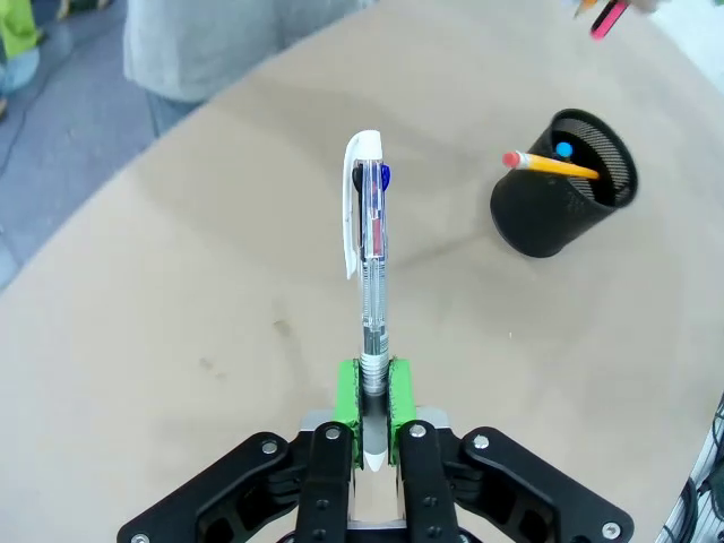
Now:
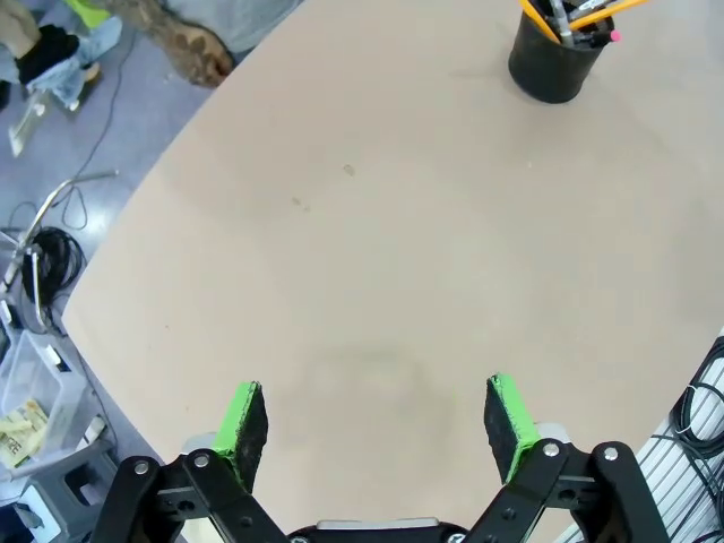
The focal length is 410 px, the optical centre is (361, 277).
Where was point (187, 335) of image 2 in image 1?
[59, 513]
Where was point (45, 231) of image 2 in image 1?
out of view
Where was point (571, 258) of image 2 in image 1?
[547, 444]
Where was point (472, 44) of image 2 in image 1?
[447, 171]
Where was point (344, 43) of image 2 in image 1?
[288, 145]
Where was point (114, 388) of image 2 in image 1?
out of view
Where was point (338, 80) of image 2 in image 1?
[276, 196]
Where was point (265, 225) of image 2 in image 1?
[160, 390]
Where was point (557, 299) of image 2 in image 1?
hidden
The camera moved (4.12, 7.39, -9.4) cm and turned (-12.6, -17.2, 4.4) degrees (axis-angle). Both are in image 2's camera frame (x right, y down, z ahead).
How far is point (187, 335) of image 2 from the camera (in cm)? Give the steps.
Same point in image 1: (59, 513)
Lens distortion: too large to triangulate
Depth ≈ 38.8 cm
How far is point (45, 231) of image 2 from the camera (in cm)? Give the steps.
Same point in image 1: out of view, so can't triangulate
Depth ≈ 136.3 cm
